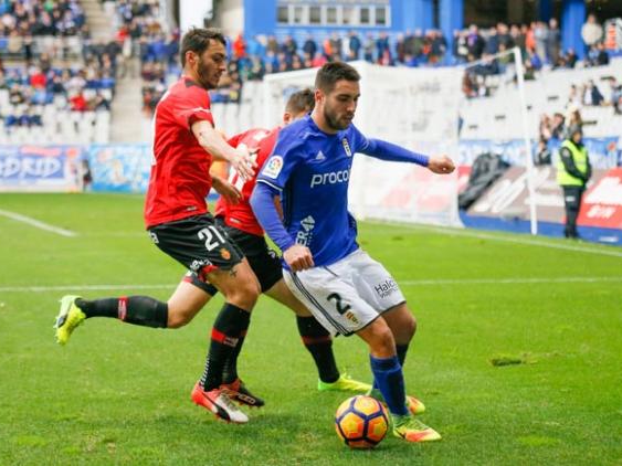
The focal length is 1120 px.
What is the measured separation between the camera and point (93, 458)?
17.5 feet

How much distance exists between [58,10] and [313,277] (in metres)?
45.8

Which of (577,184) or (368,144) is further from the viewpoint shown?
(577,184)

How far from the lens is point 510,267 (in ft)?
46.8

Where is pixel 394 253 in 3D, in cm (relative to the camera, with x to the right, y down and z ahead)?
(123, 30, 1644)

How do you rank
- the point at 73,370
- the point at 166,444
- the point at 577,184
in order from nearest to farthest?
1. the point at 166,444
2. the point at 73,370
3. the point at 577,184

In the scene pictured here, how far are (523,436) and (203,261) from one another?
1971mm

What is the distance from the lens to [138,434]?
586 centimetres

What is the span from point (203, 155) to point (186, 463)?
1898 mm

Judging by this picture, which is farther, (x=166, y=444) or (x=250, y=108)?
(x=250, y=108)

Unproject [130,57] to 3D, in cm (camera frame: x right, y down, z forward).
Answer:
(-782, -760, 4879)

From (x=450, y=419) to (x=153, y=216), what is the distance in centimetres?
202

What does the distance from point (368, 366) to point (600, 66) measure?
24.3 m

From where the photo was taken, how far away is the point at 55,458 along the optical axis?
5.33 metres

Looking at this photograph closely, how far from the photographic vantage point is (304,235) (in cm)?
595

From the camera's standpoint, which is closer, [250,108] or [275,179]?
[275,179]

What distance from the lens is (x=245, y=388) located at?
682 cm

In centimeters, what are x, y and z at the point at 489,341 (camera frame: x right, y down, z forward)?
(141, 86, 884)

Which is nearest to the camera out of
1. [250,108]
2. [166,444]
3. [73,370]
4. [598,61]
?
[166,444]

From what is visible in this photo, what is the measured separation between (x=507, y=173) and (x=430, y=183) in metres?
1.86

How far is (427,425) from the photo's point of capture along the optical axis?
5.98m

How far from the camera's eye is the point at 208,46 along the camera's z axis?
6.29m

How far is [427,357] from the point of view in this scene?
8203 mm
